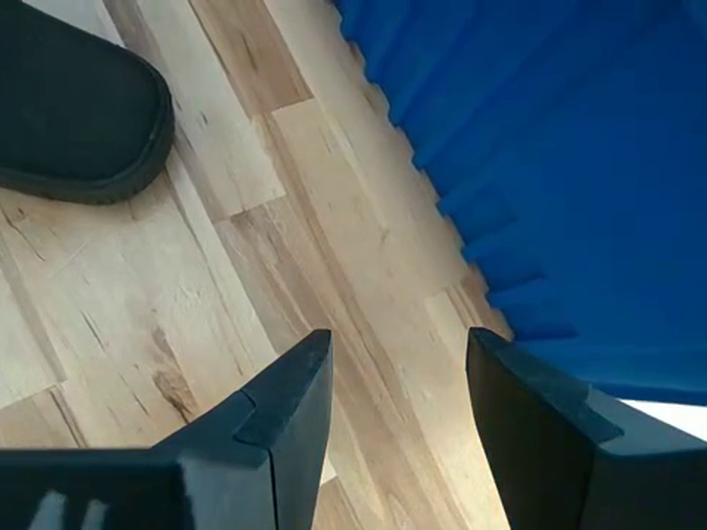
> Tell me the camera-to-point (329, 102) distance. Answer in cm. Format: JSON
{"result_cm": 29.0}
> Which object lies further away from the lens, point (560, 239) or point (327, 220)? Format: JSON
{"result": "point (327, 220)"}
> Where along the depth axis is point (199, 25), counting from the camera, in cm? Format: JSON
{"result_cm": 27.7}
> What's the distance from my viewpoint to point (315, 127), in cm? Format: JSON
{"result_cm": 28.4}
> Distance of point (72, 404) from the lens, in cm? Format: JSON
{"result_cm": 21.3}
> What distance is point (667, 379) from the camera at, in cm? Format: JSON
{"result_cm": 19.3}
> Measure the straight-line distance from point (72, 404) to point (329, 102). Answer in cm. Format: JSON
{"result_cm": 20.9}
